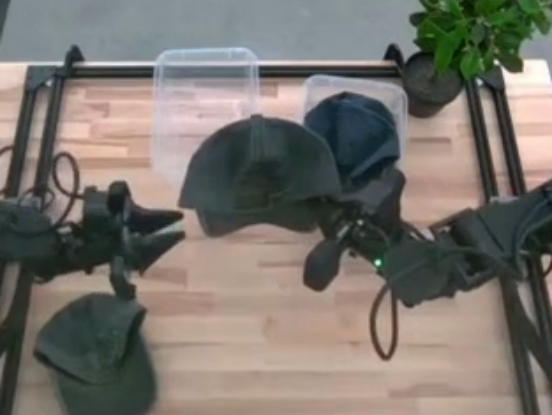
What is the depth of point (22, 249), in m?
0.68
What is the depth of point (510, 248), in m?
0.62
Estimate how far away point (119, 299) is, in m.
0.71
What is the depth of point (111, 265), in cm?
70.0
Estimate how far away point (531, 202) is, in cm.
63.7
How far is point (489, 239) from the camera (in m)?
0.63
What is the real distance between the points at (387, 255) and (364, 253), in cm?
3.1
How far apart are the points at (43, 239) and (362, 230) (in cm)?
38.5
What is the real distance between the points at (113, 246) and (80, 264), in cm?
5.2
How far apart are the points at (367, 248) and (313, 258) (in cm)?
7.5
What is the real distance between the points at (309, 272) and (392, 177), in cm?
16.8
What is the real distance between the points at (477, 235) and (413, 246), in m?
0.10
